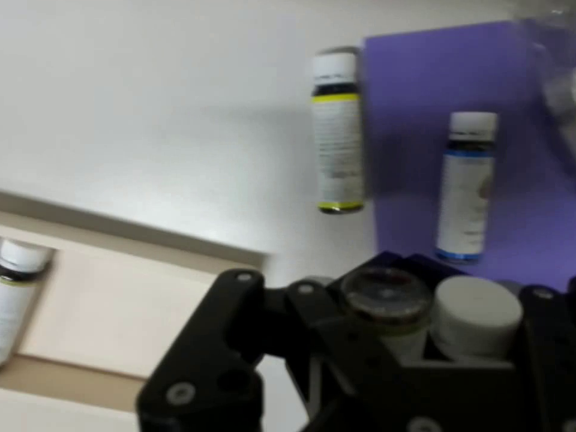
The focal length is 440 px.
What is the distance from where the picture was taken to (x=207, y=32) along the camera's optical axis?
0.754 feet

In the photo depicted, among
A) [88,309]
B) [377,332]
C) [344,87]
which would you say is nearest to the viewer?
[377,332]

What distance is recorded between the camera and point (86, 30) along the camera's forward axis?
0.232 meters

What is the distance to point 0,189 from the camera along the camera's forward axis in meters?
0.250

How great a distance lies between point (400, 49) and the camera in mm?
227

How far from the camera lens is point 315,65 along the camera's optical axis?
220mm

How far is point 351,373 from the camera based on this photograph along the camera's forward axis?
0.275 feet

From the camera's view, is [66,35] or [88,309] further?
[88,309]

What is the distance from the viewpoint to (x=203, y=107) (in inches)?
9.36

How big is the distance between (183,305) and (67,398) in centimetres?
7.9

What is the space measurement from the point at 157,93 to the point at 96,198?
6.7 cm

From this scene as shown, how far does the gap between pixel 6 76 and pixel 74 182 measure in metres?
0.062

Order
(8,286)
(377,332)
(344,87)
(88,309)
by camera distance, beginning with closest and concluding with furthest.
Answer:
(377,332), (344,87), (8,286), (88,309)

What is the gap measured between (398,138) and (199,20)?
0.120 meters

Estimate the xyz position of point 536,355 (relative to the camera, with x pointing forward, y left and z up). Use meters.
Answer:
(0.086, -0.050, -0.028)

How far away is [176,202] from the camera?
0.249 meters

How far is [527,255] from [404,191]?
82 millimetres

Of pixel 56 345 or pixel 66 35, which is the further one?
pixel 56 345

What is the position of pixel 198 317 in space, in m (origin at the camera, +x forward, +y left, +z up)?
(0.108, 0.021, -0.025)

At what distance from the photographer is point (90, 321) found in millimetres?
261

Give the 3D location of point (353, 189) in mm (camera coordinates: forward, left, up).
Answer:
(223, -34, 14)

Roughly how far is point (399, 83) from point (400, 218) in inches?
2.88
